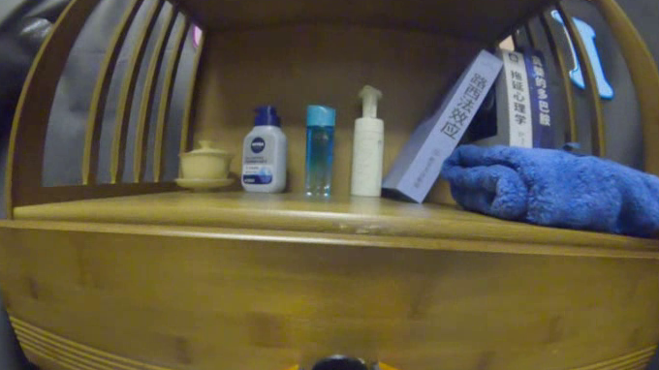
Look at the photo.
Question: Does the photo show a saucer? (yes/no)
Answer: yes

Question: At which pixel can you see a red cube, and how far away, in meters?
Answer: This photo doesn't show any red cube.

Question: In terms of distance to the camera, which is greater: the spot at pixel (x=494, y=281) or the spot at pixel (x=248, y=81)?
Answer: The spot at pixel (x=248, y=81) is deeper.

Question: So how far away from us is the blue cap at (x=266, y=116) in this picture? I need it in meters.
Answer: The depth is 0.420 meters.

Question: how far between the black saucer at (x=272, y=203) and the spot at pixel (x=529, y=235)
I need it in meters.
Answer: I can't tell, because I don't see any black saucer.

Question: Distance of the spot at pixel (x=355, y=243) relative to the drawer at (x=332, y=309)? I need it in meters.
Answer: roughly 0.039 meters

